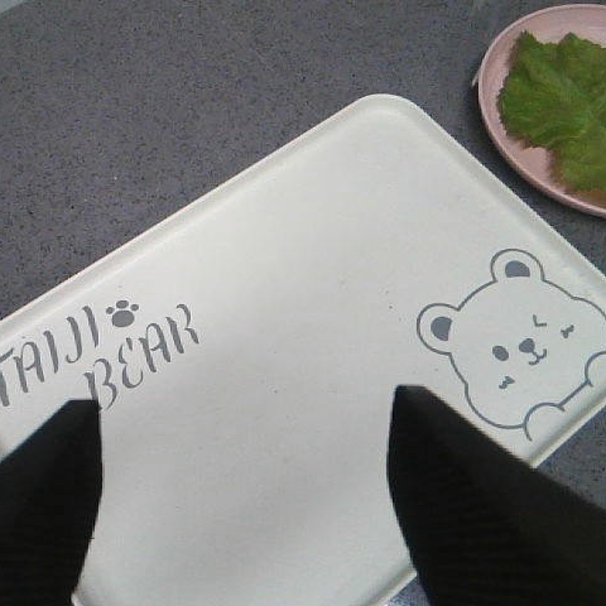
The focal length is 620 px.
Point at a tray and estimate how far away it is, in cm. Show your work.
Pixel: (244, 341)
Edges: (200, 198), (392, 508)
Apparent span = sqrt((392 - 200)^2 + (508 - 198)^2) = 365 px
True span ≈ 23.7 cm
Distance from the camera = focal length * true span / apparent span = 620 * 23.7 / 365 = 40.3 cm
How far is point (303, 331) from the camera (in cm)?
40.9
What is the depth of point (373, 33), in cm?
52.9
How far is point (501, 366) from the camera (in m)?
0.399
